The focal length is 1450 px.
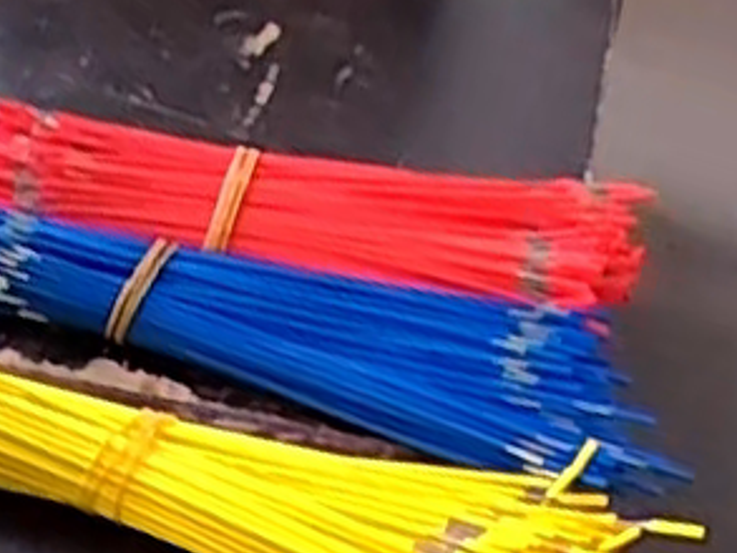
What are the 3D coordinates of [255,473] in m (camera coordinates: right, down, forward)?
(-0.033, 0.058, 0.423)

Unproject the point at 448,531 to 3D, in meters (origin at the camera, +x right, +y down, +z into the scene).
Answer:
(0.023, 0.072, 0.412)

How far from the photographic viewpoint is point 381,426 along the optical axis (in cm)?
47.3

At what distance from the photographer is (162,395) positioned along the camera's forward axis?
19.02 inches

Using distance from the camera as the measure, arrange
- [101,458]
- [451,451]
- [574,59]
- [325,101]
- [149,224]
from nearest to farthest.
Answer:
[101,458] → [451,451] → [149,224] → [325,101] → [574,59]

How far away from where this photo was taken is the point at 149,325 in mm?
491

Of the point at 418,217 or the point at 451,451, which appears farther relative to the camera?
the point at 418,217

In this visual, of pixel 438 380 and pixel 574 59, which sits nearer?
pixel 438 380

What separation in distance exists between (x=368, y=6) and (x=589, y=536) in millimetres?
404

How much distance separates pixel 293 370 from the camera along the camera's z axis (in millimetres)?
482

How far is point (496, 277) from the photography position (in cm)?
52.2

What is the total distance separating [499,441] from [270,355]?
8.1 centimetres

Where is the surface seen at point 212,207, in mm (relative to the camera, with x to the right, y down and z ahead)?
(-58, -26, 536)

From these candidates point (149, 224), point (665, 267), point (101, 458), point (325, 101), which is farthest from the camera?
point (665, 267)

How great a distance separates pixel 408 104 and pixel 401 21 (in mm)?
73

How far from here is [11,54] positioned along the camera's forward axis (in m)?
0.707

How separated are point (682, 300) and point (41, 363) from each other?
1.122 meters

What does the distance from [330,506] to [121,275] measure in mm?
130

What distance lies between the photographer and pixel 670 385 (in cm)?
142.3

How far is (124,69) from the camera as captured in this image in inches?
26.86

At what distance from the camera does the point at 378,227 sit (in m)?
0.539

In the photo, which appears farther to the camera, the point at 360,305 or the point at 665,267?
the point at 665,267

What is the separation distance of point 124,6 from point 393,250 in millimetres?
289
